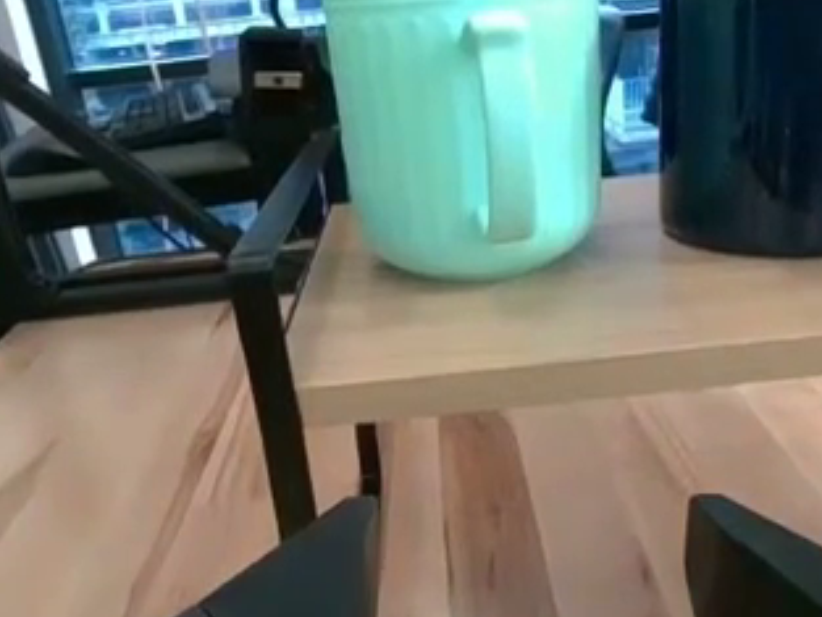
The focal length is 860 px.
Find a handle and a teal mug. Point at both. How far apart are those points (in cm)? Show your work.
Handle: pixel (495, 30), depth ≈ 22.4 cm
Teal mug: pixel (466, 72), depth ≈ 23.2 cm
Gap across the image ≈ 1.1 cm
Depth gap = 23.2 - 22.4 = 0.8 cm
Distance = √(gap across the image² + depth gap²) = √(1.1² + 0.8²) = 1.4 cm
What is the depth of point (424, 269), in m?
0.271
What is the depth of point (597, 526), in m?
0.397
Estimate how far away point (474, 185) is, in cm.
24.7
